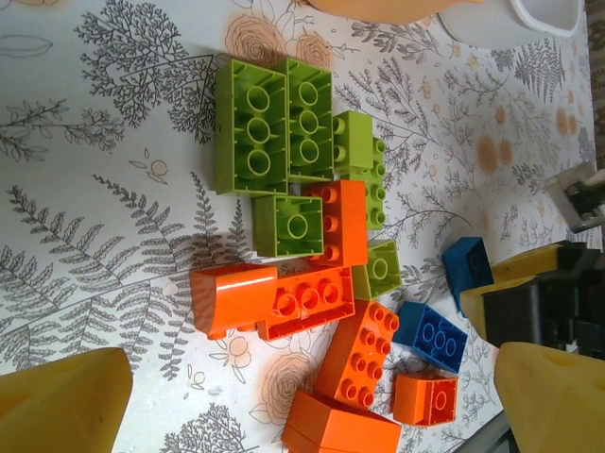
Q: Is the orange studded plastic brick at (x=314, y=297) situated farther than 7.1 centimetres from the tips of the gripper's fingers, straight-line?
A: yep
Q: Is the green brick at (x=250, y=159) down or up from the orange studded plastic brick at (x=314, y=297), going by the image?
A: up
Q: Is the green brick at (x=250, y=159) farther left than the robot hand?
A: yep
